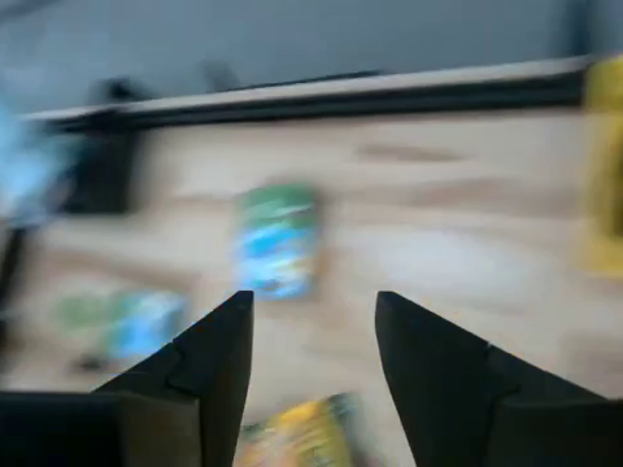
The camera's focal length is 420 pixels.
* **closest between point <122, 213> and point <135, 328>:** point <135, 328>
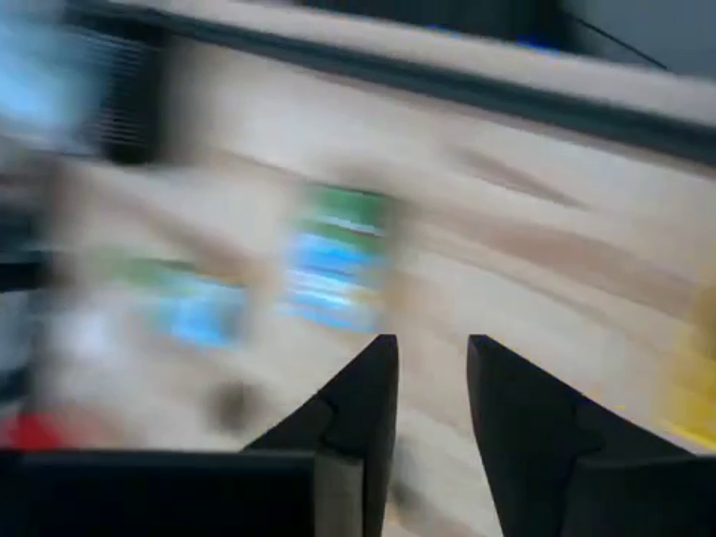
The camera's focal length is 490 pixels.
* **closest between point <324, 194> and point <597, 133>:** point <597, 133>
